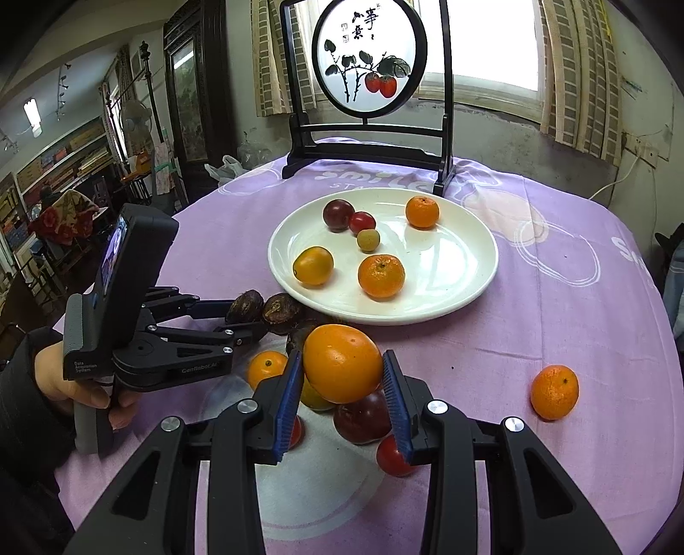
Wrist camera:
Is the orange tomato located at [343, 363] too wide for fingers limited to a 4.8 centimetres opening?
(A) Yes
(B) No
B
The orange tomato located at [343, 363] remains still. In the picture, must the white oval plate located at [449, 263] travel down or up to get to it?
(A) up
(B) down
B
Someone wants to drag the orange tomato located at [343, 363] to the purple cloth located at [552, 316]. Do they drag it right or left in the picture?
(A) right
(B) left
A
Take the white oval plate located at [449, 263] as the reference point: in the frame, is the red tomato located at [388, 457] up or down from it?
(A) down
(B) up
A
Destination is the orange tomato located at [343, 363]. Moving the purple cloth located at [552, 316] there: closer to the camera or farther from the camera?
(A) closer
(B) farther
A
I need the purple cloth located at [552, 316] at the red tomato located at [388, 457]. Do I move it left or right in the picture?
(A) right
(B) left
B
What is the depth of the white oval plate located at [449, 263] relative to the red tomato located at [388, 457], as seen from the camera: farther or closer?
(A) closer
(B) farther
B
